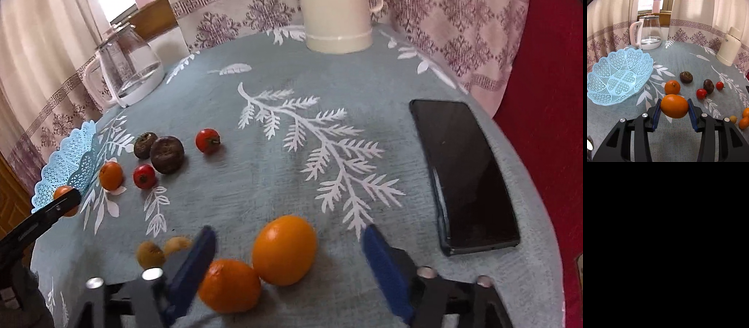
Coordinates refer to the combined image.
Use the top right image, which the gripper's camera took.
**Tell me the distance between the camera and the cream thermos at (x=729, y=47).
(A) 7.4 cm (B) 14.8 cm (C) 59.2 cm (D) 29.6 cm**
D

**depth from camera for the empty light-blue lattice basket at (x=616, y=77)
(A) 21.4 cm (B) 43.3 cm**
A

**If you stretched a string from the cream thermos at (x=729, y=47) straight to the empty light-blue lattice basket at (x=616, y=77), how long would it be?
(A) 33.1 cm (B) 19.9 cm (C) 91.8 cm (D) 55.1 cm**
D

**Find the distance between the surface at (x=662, y=57) and the camera.
(A) 32.2 cm (B) 59.8 cm (C) 206.2 cm (D) 111.0 cm**
A

**Compare the depth of the surface at (x=638, y=112) and the surface at (x=685, y=111); which is closer to the camera?
(A) the surface at (x=685, y=111) (B) the surface at (x=638, y=112)**
A

**Is the surface at (x=641, y=122) less than 14 cm away from where the picture was taken?
(A) Yes (B) No**
A

**please estimate depth for the surface at (x=691, y=58)
(A) 17.0 cm (B) 33.9 cm (C) 67.4 cm (D) 134.3 cm**
B

